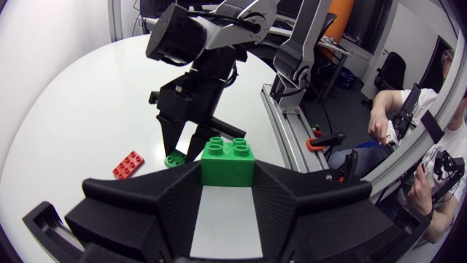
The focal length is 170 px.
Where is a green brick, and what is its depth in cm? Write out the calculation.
Position in the image: (228, 159)
Opposite edges: (201, 161), (254, 163)
Size in the image = √((254 - 201)² + (163 - 161)²) = 53 px
Real size ≈ 3.1 cm
Depth = focal length · real size / size in the image = 170 · 3.1 / 53 = 9.9 cm
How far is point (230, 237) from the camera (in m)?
0.210
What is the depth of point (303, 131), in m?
0.337
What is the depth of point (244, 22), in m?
0.163
